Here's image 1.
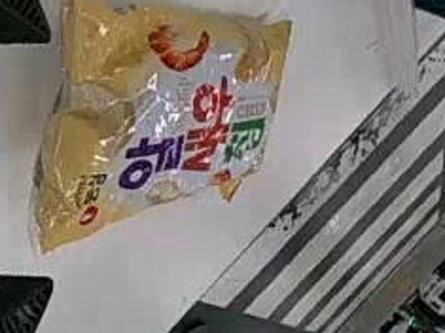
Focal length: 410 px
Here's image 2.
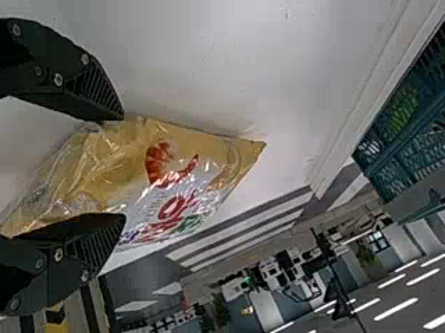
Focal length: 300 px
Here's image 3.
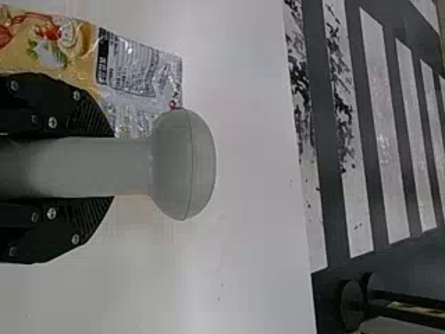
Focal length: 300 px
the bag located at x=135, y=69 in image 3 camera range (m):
0.29
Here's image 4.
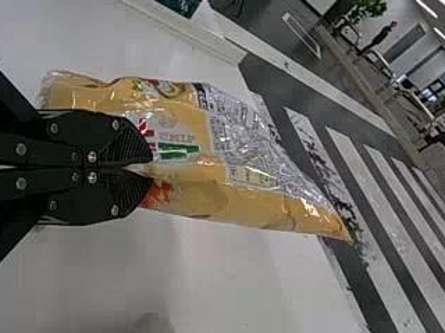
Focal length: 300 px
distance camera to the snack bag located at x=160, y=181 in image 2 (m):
0.23
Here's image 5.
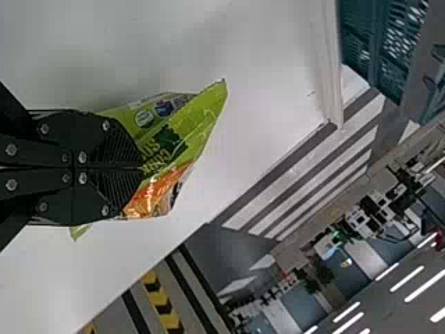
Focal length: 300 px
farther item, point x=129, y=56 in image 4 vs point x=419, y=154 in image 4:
point x=419, y=154 in image 4
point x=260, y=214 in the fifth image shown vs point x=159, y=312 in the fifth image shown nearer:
point x=159, y=312 in the fifth image shown
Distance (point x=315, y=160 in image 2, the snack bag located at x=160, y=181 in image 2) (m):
0.38
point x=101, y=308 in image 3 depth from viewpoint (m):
0.29
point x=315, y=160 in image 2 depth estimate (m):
0.54
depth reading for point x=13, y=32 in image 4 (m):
0.38
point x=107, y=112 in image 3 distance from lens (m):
0.25
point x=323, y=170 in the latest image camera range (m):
3.97
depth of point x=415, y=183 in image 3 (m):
3.39
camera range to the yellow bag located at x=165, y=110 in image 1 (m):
0.28
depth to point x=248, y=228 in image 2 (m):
4.60
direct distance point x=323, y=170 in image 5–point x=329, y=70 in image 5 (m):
3.75
